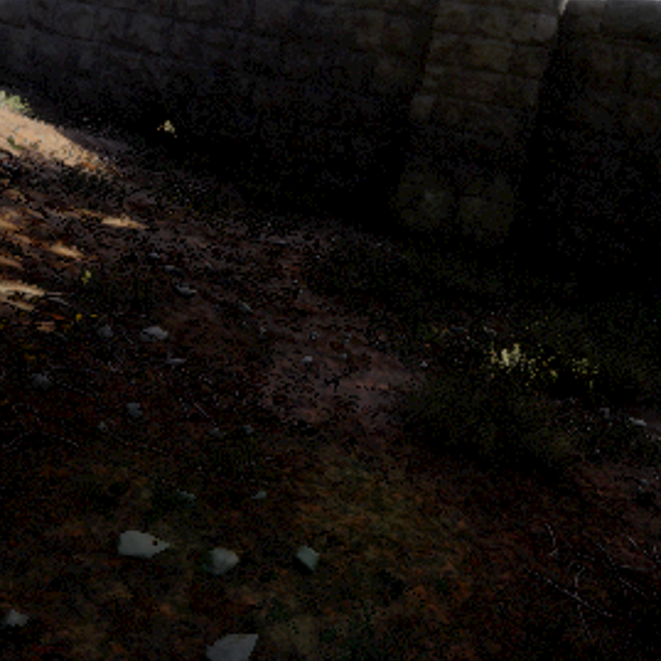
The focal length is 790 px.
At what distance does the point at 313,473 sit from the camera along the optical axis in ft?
10.0

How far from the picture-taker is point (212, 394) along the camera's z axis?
347cm

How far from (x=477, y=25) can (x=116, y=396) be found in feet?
21.2

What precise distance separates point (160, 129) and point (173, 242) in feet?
17.6

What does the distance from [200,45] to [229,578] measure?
8801 millimetres

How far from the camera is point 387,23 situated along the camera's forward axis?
8.86 meters

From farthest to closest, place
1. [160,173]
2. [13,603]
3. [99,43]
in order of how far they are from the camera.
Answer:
[99,43] > [160,173] > [13,603]

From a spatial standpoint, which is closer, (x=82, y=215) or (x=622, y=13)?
(x=82, y=215)

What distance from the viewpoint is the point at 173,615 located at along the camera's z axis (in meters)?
2.12

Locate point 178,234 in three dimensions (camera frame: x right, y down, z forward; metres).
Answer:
(-1.12, -0.74, 6.04)

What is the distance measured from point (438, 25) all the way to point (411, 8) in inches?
25.4

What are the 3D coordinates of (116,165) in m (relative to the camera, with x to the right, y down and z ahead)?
(-2.08, -1.66, 7.98)

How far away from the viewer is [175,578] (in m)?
2.26

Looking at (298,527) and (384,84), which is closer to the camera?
(298,527)

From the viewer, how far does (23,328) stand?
353 cm

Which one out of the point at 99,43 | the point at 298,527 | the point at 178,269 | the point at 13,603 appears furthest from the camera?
the point at 99,43

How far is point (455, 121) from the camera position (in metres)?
8.28

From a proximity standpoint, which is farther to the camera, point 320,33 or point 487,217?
point 320,33

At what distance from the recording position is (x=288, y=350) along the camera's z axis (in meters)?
4.32

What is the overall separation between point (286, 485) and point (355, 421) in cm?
76

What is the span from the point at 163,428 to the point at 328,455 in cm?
65

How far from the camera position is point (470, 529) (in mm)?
2951

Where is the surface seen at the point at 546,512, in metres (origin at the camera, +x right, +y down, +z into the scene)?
(0.91, 0.74, 3.23)
